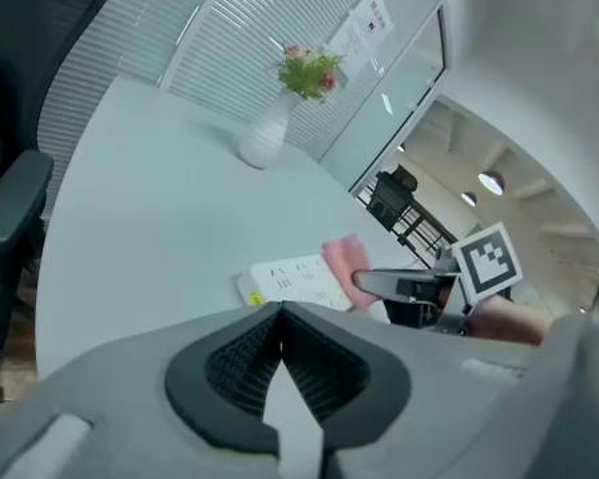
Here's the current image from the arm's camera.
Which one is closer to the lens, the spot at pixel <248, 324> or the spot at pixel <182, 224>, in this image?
the spot at pixel <248, 324>
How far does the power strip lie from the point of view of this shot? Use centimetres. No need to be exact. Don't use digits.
twenty-one centimetres
